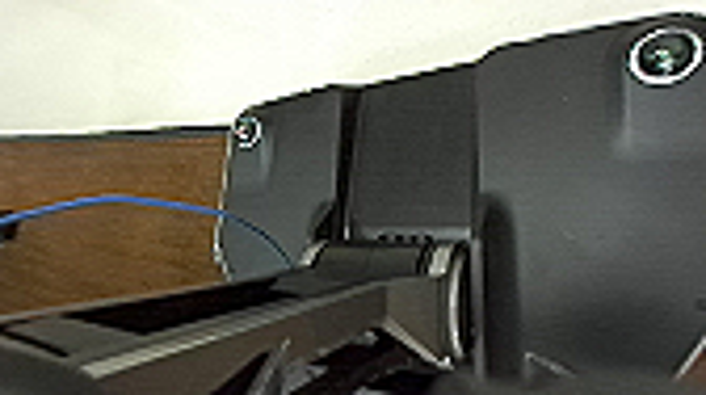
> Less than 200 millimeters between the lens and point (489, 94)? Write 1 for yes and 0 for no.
0
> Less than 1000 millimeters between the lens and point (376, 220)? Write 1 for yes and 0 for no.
1
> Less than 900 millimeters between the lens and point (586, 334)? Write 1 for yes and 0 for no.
1
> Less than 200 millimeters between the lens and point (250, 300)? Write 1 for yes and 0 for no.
0
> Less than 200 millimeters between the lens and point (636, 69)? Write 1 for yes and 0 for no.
0
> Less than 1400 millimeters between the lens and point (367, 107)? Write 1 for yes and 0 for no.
1
